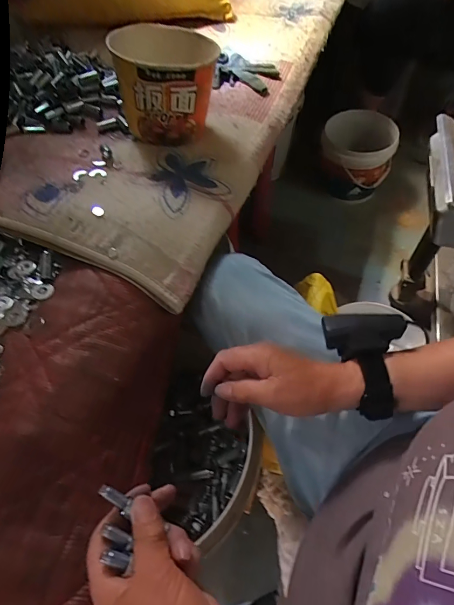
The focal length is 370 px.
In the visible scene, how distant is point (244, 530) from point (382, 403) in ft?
1.697

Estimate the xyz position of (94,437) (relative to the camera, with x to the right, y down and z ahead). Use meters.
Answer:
(-0.122, 0.123, 0.339)

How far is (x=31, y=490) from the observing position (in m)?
0.304

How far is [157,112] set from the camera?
1.592 feet

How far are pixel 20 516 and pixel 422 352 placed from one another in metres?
0.358

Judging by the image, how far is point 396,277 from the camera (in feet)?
3.158

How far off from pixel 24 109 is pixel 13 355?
1.399 ft

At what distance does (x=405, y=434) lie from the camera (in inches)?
13.41

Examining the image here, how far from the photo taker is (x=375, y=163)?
1.022 metres

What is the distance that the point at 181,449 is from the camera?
50.7cm

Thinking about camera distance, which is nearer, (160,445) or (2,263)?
(2,263)

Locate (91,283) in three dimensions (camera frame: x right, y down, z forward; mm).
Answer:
(-145, -20, 397)

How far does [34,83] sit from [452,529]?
74.4cm

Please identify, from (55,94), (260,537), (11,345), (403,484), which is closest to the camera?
(403,484)

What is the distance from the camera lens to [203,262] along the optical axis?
17.12 inches

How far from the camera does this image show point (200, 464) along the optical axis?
486mm

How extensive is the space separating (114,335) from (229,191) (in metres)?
0.236

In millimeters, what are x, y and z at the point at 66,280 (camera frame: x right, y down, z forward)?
(-175, -24, 404)

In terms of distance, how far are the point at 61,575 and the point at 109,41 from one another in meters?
0.577

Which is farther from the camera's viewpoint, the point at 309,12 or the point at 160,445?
the point at 309,12

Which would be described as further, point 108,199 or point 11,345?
point 108,199

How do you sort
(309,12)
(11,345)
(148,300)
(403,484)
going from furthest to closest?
1. (309,12)
2. (148,300)
3. (11,345)
4. (403,484)

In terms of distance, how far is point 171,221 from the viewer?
0.432m
